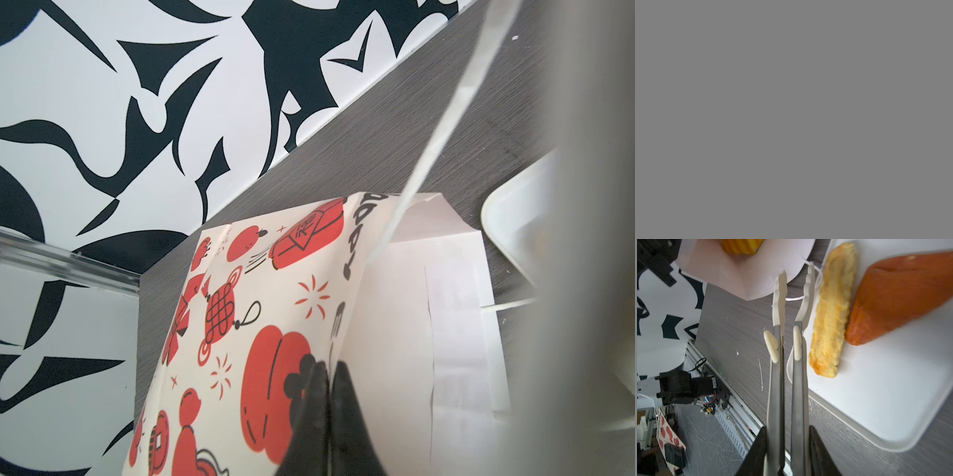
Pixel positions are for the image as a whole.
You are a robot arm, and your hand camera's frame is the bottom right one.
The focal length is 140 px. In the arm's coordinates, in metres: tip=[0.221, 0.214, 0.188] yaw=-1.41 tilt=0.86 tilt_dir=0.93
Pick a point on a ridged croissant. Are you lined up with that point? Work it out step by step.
Ridged croissant: pixel (744, 240)
Where the gripper would land if it went straight down: (852, 395)
Error right in the image ≈ -0.207 m
Error up in the image ≈ 0.328 m
Image right, in the arm's axes = (cos(yaw), sin(yaw)) = (cos(-1.41), sin(-1.41)) = (0.160, -0.987)
Image up, in the arm's axes = (-sin(yaw), cos(yaw)) = (0.987, 0.160)
Move = error right × image right + error up × image up = -0.207 × (0.160, -0.987) + 0.328 × (0.987, 0.160) = (0.291, 0.257) m
Goal = tip + move = (0.221, 0.214) + (0.291, 0.257) = (0.512, 0.471) m
Length of the move = √(0.291² + 0.257²) = 0.388 m
Lined up (within 0.02 m)? 0.388 ≥ 0.02, so no
